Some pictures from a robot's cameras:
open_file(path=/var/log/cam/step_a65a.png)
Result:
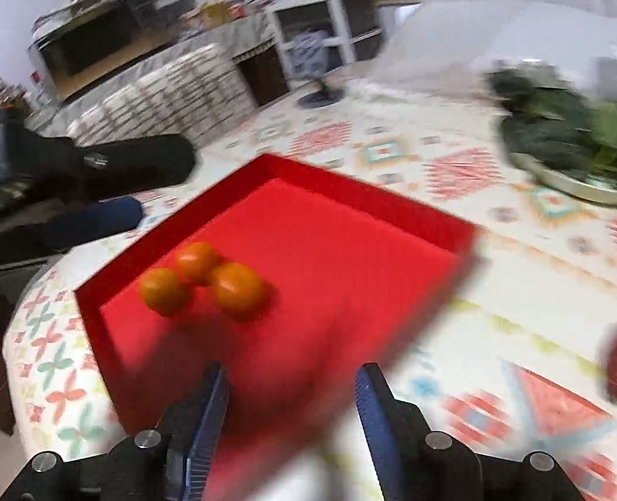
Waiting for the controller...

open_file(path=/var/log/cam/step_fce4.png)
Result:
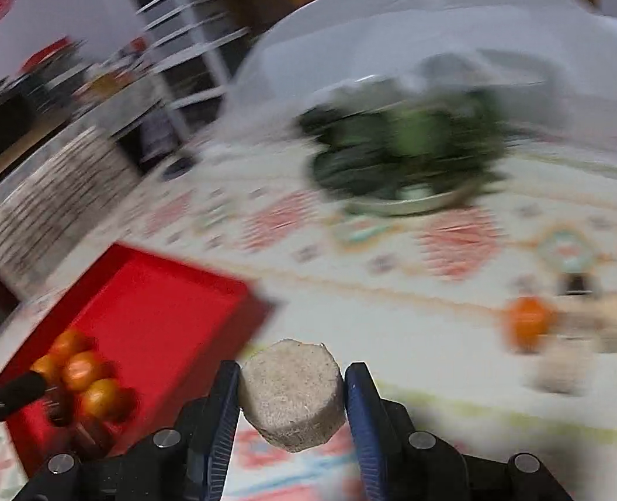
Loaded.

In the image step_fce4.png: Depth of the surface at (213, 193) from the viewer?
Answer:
about 46.3 centimetres
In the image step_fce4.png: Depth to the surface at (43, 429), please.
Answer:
about 23.3 centimetres
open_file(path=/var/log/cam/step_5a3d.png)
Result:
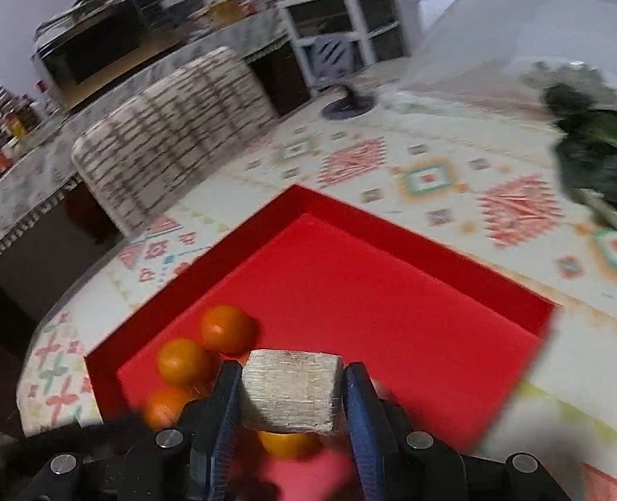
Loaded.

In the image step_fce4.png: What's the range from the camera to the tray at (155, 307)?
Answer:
about 31.5 centimetres
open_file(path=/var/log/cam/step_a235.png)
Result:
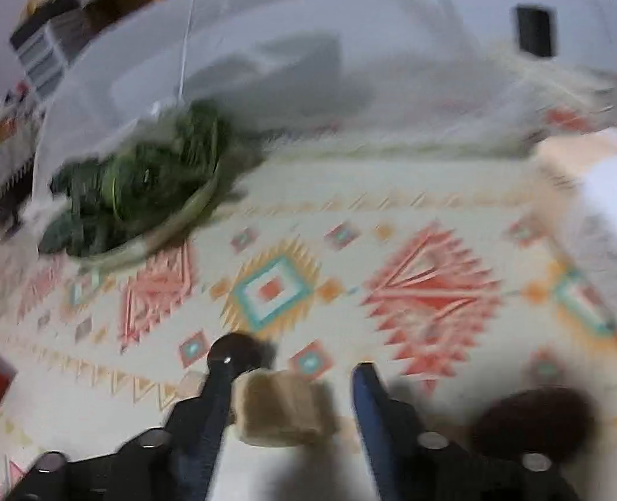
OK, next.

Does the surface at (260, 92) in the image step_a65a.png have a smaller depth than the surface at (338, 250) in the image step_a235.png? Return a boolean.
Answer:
false
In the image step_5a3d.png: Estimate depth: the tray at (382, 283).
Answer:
about 24.4 centimetres
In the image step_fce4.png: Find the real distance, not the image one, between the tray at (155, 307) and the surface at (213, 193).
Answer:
about 19.8 centimetres
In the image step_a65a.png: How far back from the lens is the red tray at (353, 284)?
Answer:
about 24.1 centimetres
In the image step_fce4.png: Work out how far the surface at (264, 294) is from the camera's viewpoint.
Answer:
about 29.0 centimetres
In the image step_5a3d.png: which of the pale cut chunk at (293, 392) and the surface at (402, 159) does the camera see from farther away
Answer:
the surface at (402, 159)
